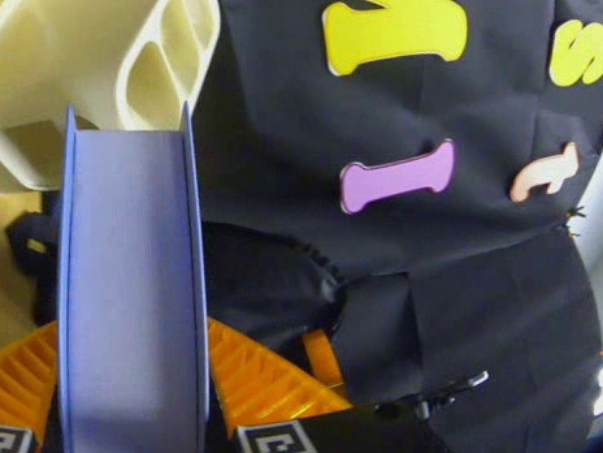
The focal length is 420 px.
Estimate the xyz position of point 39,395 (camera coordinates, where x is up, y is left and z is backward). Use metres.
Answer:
(-0.054, 0.060, -0.084)

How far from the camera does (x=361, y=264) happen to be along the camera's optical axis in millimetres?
1028

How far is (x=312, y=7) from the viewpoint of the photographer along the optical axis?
0.579 m

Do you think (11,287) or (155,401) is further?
(11,287)

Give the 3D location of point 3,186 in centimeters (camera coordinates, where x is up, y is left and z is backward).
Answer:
(2.7, 21.5, -24.2)

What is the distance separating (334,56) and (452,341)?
1.087 meters

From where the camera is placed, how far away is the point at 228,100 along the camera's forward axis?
2.271ft

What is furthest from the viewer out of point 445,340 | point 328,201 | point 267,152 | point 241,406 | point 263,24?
point 445,340

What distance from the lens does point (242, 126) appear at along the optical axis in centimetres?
74.6

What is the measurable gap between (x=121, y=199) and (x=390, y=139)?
0.786 m

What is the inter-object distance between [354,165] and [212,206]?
1.027 feet

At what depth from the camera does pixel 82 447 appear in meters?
0.086

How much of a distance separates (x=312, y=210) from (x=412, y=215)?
279 millimetres

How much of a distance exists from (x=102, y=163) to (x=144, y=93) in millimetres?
169

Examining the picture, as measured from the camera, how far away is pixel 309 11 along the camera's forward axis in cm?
58.4

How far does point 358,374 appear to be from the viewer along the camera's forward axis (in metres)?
1.175

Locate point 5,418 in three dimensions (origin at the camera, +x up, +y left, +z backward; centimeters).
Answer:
(-5.7, 6.1, -7.0)

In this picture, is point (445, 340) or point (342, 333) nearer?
point (342, 333)

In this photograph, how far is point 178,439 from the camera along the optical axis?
0.096 m

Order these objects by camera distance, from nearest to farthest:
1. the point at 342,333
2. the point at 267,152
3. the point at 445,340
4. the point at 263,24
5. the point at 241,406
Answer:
the point at 241,406
the point at 263,24
the point at 267,152
the point at 342,333
the point at 445,340

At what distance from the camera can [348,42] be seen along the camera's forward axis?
0.647 meters

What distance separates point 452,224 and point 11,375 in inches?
44.02

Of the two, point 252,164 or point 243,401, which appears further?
point 252,164
